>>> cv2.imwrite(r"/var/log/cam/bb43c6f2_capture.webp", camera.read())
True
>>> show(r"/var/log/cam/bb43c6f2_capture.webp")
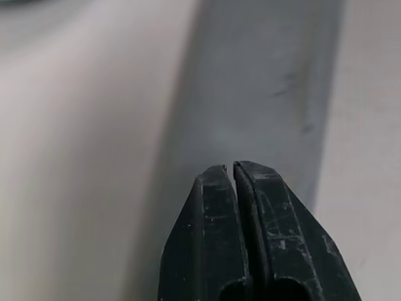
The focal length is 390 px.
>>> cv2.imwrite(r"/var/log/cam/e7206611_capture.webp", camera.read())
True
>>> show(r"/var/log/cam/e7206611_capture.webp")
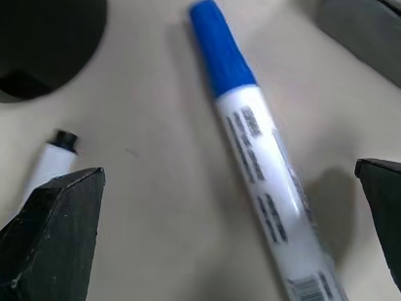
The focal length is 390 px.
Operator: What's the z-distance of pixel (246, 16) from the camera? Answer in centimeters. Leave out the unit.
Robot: 12.1
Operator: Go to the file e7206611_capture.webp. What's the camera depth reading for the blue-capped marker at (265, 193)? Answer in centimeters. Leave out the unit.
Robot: 10.4
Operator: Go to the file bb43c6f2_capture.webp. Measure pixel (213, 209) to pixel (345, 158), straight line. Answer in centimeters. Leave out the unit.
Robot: 9.2
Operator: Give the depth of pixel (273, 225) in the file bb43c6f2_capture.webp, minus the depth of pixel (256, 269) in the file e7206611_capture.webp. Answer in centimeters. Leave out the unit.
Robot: -3.9
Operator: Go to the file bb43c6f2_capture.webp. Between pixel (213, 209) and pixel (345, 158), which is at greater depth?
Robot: pixel (345, 158)
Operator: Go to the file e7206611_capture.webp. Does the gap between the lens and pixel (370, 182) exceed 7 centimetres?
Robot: Yep
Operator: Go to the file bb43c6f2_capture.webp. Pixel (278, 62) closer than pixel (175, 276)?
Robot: Nope
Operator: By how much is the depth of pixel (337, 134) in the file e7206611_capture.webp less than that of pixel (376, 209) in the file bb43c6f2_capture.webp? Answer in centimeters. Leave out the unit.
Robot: 2.9
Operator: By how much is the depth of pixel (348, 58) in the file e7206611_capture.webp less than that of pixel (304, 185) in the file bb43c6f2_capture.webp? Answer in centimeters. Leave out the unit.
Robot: 3.3
